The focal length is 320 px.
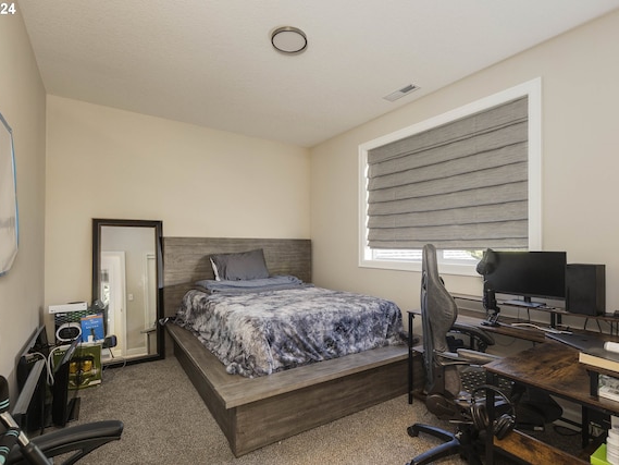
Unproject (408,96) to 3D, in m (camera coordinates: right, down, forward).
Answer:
(1.00, -1.38, 3.24)

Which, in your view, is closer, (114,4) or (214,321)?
(114,4)

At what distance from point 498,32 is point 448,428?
111 inches

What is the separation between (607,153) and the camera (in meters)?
2.08

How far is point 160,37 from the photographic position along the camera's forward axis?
233cm

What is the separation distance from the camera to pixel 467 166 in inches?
114

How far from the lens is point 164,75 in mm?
2860

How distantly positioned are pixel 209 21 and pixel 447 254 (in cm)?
278

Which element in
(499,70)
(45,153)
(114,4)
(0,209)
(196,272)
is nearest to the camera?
(0,209)

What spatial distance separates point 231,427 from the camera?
78.9 inches

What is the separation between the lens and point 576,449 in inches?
78.2

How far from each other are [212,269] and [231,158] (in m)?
1.48

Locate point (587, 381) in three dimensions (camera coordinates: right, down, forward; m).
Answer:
(1.12, 0.60, 1.28)

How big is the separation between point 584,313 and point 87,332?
388 cm

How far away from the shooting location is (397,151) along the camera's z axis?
3.56 metres

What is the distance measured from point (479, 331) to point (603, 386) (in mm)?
775

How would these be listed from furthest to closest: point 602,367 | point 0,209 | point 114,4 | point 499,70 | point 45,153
point 45,153 > point 499,70 > point 114,4 > point 0,209 > point 602,367

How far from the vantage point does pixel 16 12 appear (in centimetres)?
200

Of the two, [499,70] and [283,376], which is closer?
[283,376]

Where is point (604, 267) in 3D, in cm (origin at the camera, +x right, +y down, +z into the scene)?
(187, 22, 201)

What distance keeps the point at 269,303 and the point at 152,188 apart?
202 cm

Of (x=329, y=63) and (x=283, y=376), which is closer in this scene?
(x=283, y=376)

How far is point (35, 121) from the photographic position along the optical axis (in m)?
2.65
